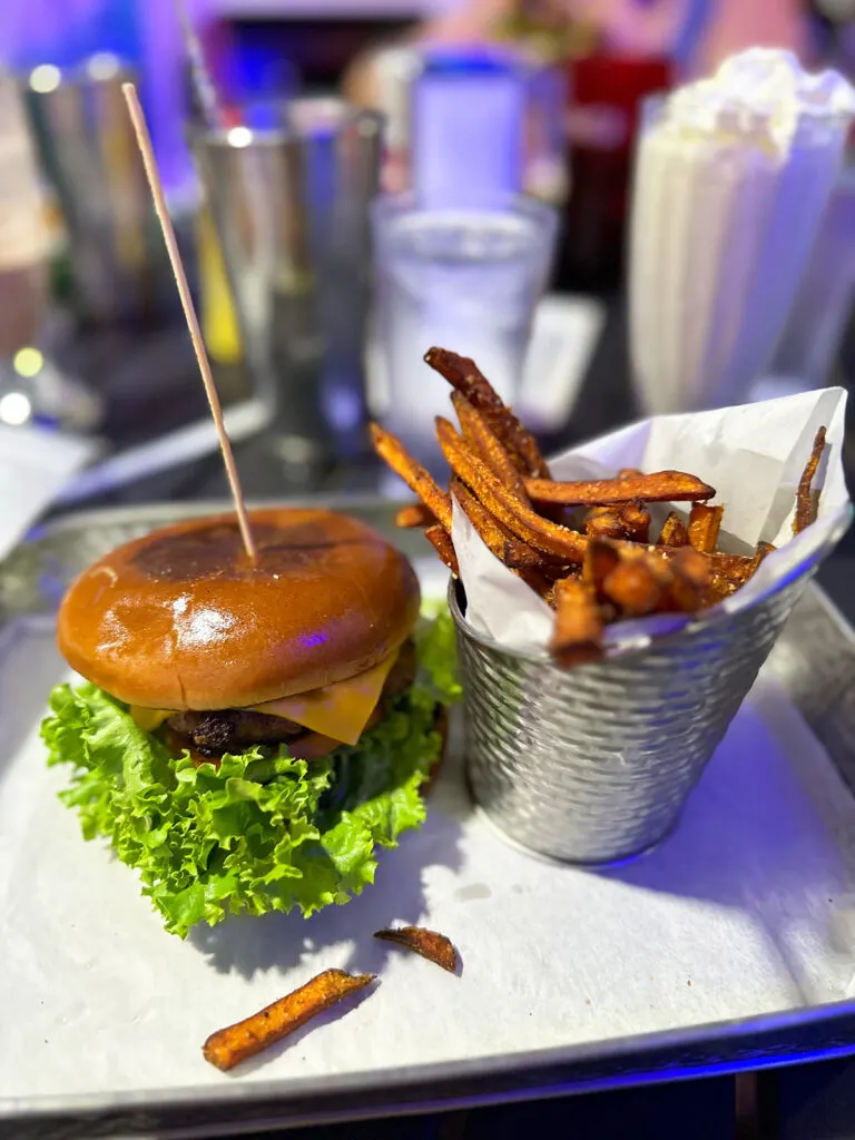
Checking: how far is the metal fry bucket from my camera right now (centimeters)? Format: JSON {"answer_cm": 28.8}
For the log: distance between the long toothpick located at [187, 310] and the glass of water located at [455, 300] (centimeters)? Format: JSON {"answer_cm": 19.6}
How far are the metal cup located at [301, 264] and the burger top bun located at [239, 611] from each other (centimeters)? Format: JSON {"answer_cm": 23.4}
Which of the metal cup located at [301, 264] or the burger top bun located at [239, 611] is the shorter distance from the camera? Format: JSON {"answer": "burger top bun"}
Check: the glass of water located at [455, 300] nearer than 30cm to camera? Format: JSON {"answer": false}
